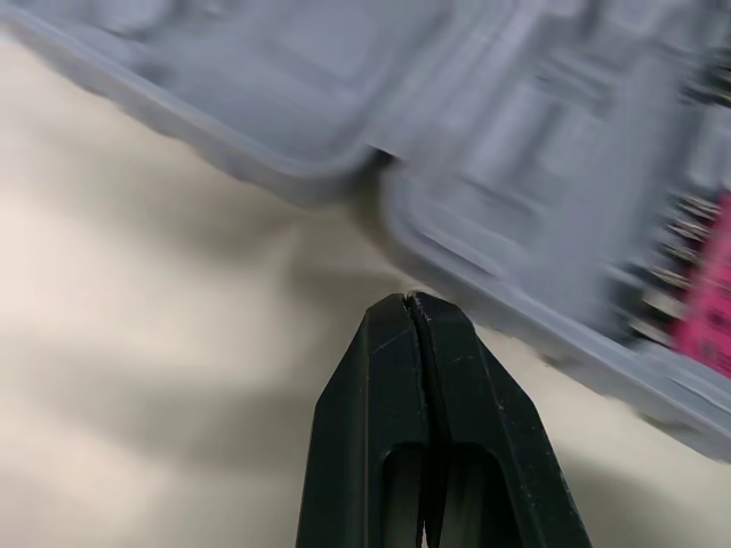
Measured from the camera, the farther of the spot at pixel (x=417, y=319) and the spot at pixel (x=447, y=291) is the spot at pixel (x=447, y=291).
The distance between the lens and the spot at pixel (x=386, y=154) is 11.6 centimetres.
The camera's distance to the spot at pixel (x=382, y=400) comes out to 6.0 centimetres.
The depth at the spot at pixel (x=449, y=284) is 10.0 centimetres.
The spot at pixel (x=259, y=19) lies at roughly 14.0 centimetres from the camera.
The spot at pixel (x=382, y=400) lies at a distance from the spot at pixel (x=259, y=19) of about 13.0 centimetres.
